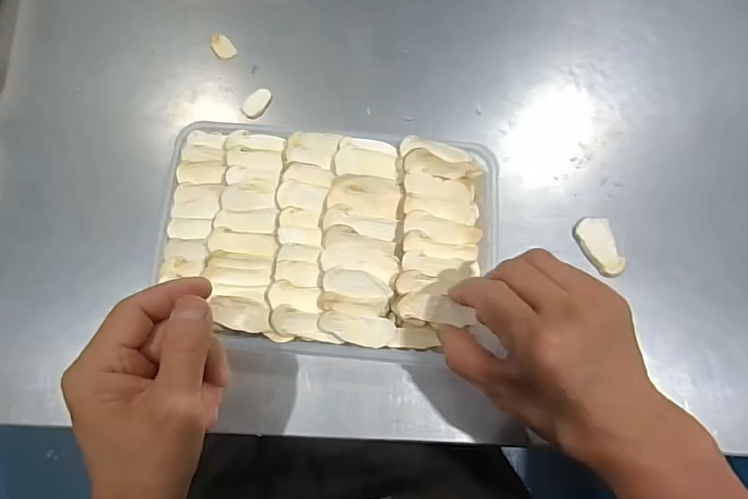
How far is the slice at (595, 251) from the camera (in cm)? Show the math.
Endpoints: (586, 217), (613, 278)
True size ~ 4.9 cm
Size in pixels = sqrt((613 - 586)**2 + (278 - 217)**2) = 67 px
Focal length ~ 450 px
Depth = focal length * true size / size in pixels = 450 * 4.9 / 67 = 32.9 cm
